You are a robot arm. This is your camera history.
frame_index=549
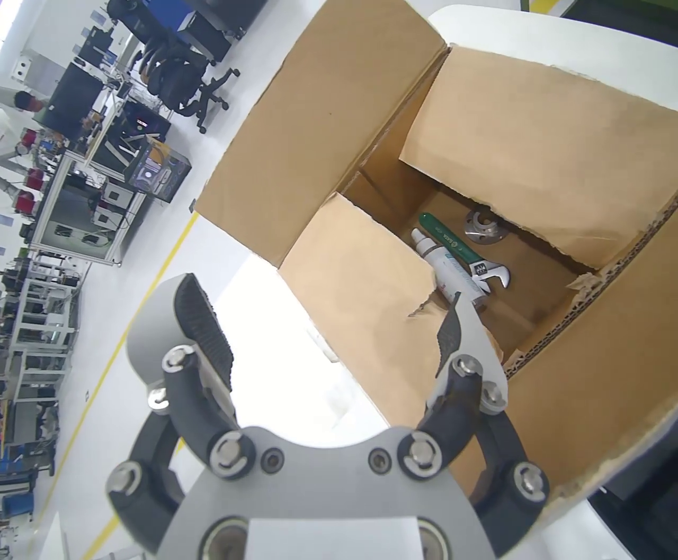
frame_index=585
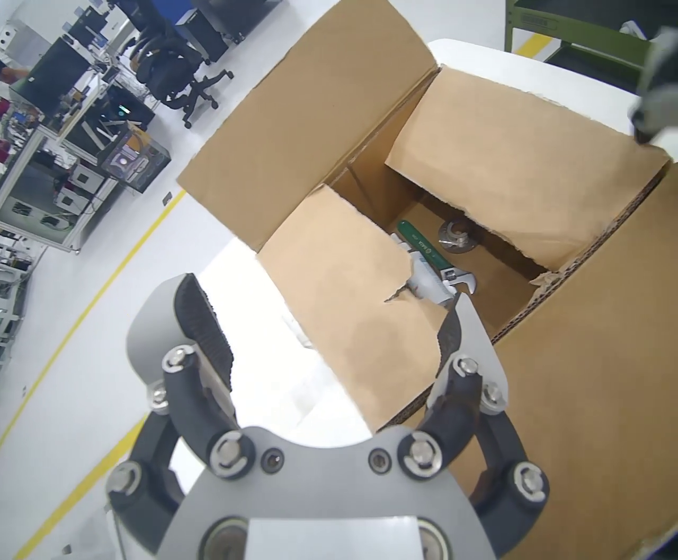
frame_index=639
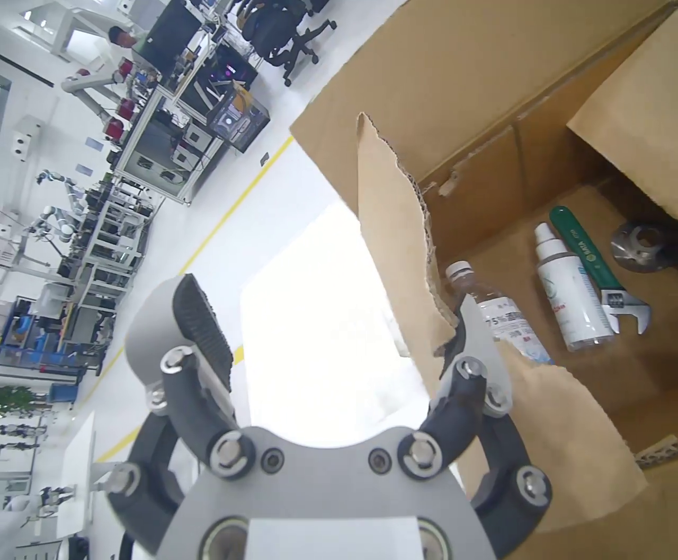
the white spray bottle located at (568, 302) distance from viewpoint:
0.8 ft.
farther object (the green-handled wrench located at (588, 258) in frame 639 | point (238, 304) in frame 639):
Point (238, 304) in frame 639.
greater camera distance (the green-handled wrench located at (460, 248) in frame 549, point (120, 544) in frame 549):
Point (120, 544) in frame 549.
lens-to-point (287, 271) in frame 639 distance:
2.0 ft.
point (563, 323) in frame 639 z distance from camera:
0.8 ft.
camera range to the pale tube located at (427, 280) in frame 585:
1.1 ft.
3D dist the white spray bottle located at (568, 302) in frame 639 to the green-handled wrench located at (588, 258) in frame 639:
0.2 ft.
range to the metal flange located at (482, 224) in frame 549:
1.1 ft.
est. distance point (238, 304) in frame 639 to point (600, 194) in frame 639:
6.2 ft.
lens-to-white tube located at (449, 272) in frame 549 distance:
1.1 ft.
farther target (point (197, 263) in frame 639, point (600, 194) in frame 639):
Point (197, 263) in frame 639.
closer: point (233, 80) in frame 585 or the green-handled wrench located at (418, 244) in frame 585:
The green-handled wrench located at (418, 244) in frame 585.
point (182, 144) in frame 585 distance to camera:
8.0 ft.
